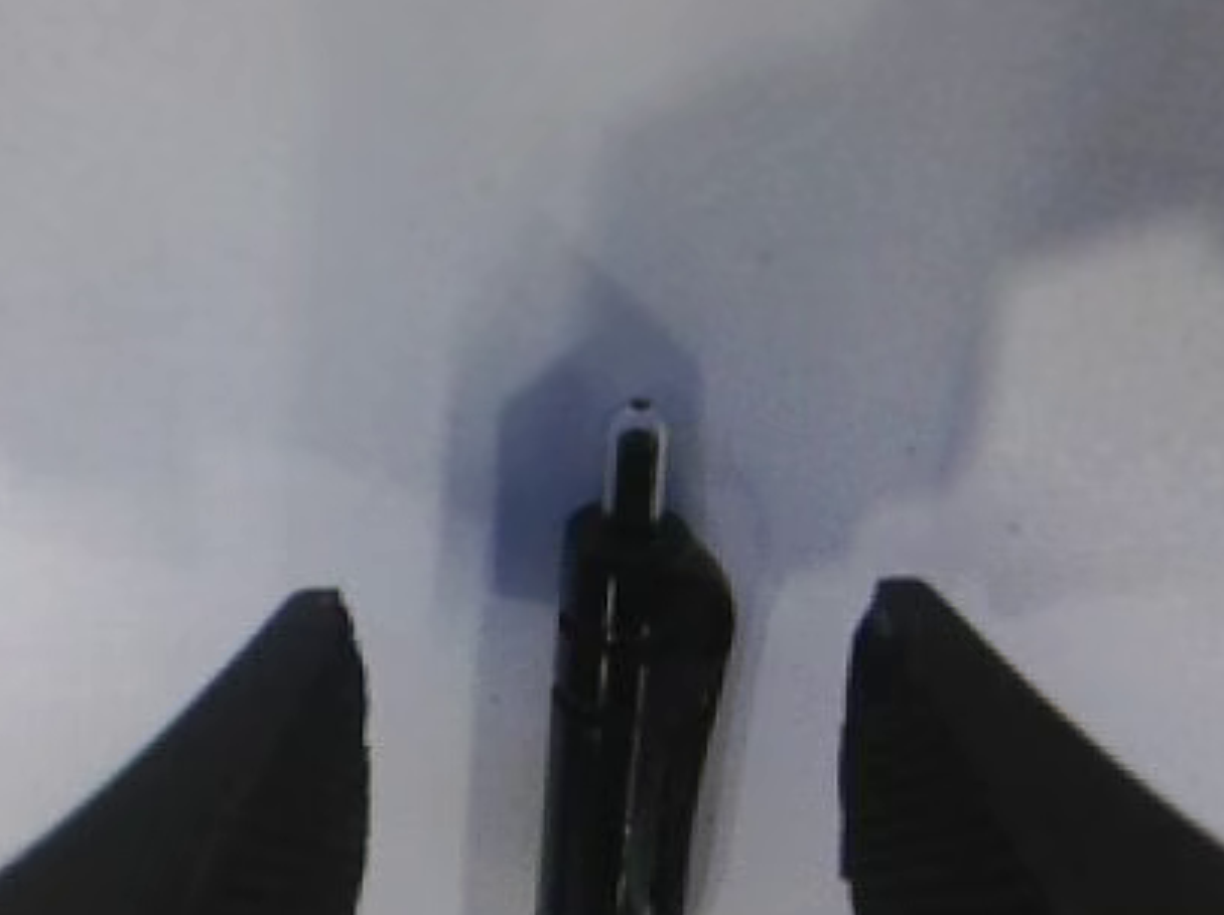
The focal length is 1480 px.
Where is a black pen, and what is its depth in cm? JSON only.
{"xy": [633, 771], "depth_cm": 13.2}
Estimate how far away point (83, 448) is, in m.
0.136
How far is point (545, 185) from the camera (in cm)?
12.7
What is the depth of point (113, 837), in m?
0.081
